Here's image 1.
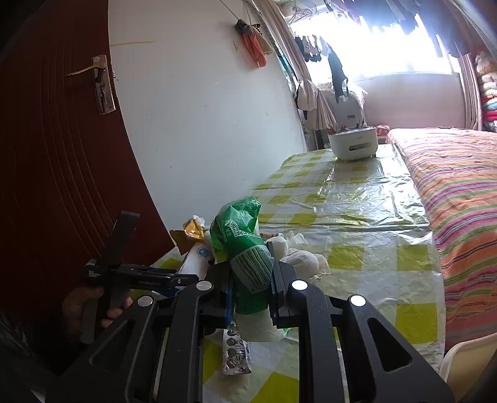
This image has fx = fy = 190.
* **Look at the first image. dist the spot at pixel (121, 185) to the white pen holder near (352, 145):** 30 inches
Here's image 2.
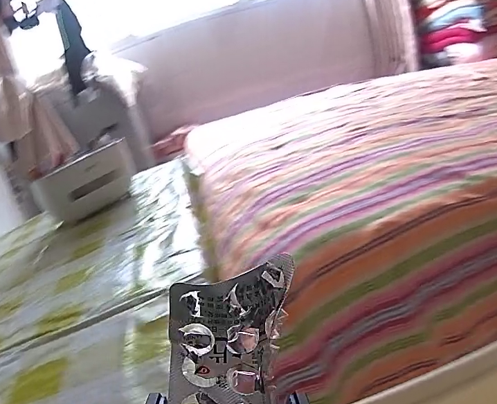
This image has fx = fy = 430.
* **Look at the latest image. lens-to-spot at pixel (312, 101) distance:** 54 inches
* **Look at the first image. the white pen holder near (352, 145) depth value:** 25 inches
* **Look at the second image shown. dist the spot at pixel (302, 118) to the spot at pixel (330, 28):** 79 inches
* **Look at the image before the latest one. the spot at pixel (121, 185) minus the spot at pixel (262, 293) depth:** 12 inches
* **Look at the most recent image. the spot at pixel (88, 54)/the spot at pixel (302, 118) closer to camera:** the spot at pixel (302, 118)
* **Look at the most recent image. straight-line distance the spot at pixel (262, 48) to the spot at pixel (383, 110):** 80 inches
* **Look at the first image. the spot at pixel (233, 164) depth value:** 37 inches
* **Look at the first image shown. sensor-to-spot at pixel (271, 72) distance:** 49 inches
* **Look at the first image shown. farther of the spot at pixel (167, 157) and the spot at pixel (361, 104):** the spot at pixel (361, 104)
